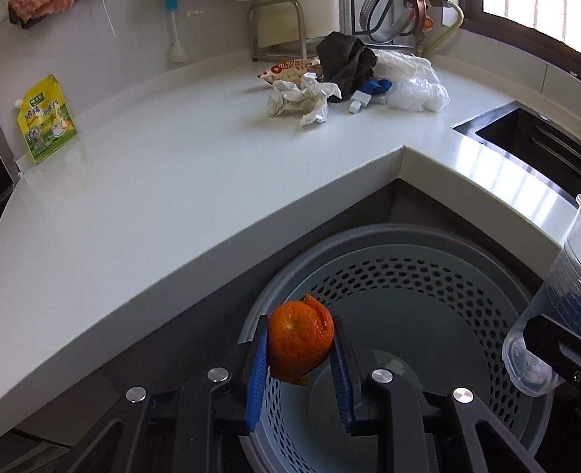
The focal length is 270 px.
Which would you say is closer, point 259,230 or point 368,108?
point 259,230

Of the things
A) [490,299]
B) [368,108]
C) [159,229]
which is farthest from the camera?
[368,108]

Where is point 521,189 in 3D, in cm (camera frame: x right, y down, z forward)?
(20.4, -4.7, 17.5)

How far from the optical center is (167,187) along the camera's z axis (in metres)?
0.207

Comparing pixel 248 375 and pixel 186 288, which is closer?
pixel 248 375

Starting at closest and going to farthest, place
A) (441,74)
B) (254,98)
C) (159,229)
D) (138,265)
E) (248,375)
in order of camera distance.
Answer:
(248,375)
(138,265)
(159,229)
(254,98)
(441,74)

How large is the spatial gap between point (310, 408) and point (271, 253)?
0.917 ft

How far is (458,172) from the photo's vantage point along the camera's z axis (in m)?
0.193

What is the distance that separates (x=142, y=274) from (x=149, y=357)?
7.5 centimetres

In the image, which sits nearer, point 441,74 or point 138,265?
point 138,265

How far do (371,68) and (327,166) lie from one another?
0.187 meters

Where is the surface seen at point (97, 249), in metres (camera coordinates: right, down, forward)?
(-0.144, 0.007, 0.165)

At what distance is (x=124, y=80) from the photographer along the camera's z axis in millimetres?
469

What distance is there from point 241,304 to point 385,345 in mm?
268

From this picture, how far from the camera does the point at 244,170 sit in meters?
0.211

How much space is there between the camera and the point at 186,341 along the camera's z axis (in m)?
0.193

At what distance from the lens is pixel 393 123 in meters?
0.262

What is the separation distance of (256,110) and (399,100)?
175 millimetres

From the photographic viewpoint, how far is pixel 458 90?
0.399 metres

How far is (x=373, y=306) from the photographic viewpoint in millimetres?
316

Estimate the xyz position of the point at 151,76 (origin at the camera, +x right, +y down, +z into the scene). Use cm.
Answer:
(-33.4, -39.1, 50.9)

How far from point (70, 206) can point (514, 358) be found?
39.7 cm

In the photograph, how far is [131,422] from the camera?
0.052m
